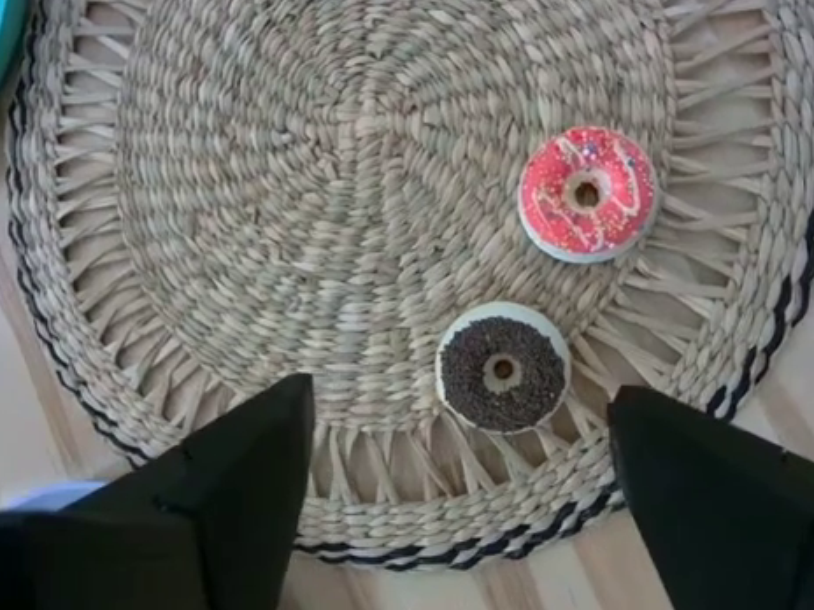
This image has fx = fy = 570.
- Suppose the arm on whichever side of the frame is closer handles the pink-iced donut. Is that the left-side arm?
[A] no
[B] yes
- A
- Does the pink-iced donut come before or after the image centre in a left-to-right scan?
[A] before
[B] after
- B
